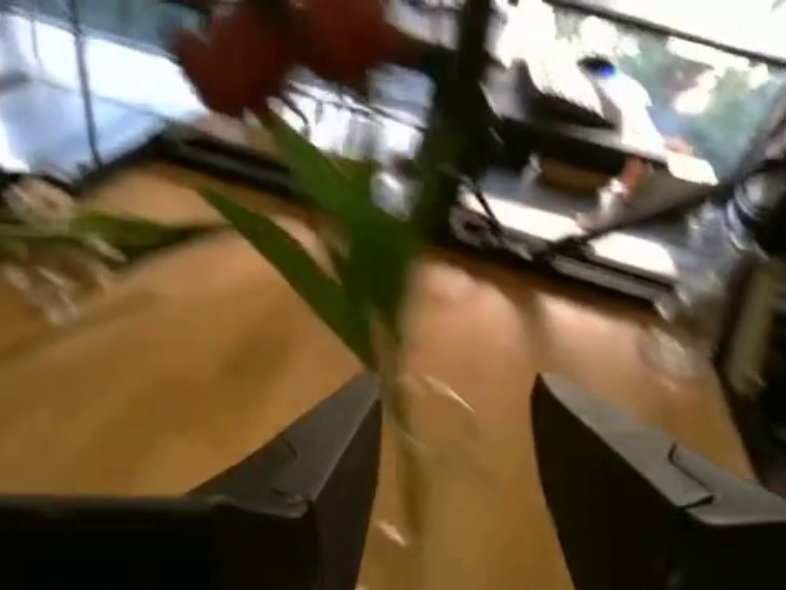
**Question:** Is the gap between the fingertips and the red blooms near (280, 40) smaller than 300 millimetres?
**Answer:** yes

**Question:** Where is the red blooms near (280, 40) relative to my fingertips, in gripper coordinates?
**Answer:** left by 52 millimetres, up by 78 millimetres, forward by 107 millimetres

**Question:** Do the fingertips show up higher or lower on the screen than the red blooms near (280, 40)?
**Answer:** lower

